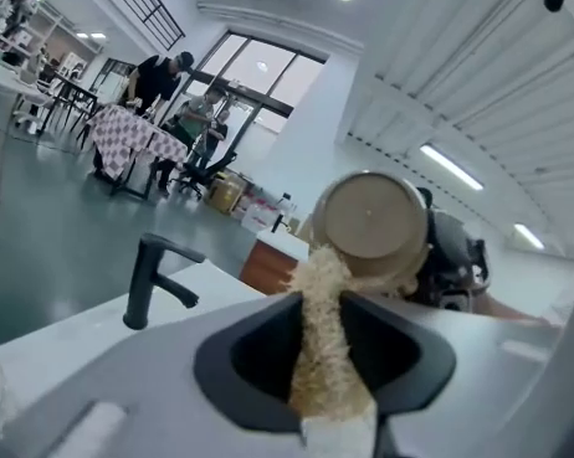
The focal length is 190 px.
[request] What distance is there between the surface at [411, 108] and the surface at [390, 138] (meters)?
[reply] The distance is about 1.172 m.
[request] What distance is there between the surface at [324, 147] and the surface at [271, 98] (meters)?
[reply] The distance is about 1.883 m.
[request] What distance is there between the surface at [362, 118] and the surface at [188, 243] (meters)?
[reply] The distance is about 3.143 m.
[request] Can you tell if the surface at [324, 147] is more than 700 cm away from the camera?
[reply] No
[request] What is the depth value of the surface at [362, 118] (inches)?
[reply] That's 105.5 in.
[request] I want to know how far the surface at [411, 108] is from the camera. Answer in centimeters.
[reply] The surface at [411, 108] sits about 166.8 cm away.
